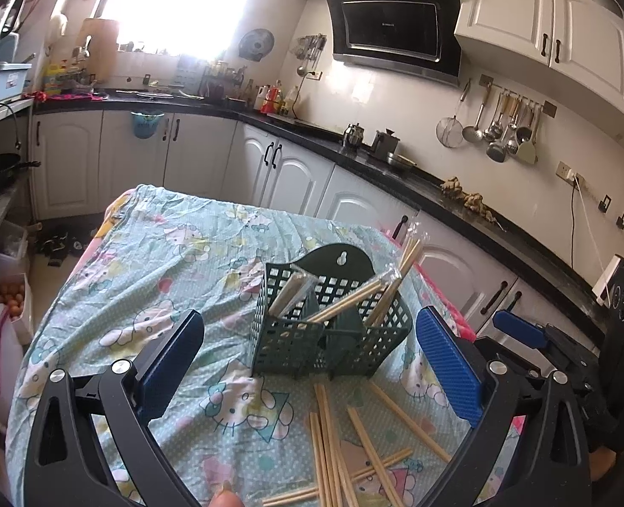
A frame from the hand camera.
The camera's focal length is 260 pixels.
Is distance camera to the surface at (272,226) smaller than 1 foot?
No
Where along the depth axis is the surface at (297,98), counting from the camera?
~5.9 feet
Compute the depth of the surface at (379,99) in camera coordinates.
~4.4 feet
